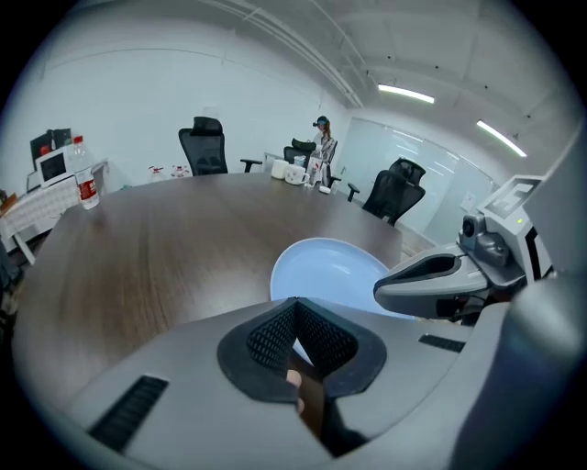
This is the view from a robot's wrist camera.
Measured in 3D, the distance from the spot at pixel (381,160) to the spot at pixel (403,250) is 186 inches.
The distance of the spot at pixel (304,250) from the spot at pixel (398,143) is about 212 inches.
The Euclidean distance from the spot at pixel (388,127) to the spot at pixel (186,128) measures 216 inches.
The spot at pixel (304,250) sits 11 inches from the camera.
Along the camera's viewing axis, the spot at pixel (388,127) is 136 inches out.
